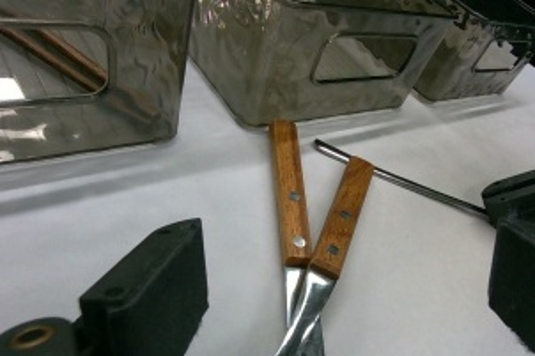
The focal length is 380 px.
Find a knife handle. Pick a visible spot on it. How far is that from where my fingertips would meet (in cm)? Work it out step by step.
Where the fingertips would meet: at (353, 234), depth ≈ 11.2 cm
Knife handle: at (333, 247), depth ≈ 16.3 cm
Ahead = object depth - fingertip depth = 16.3 - 11.2 = 5.1 cm
Right of the fingertips ≈ -0.4 cm
Down from the fingertips ≈ 0.8 cm
Distance = √(ahead² + right² + down²) = √(5.1² + (-0.4)² + 0.8²) = 5.2 cm
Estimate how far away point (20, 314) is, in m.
0.12
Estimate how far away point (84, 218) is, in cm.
15.2
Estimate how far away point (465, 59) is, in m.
0.31
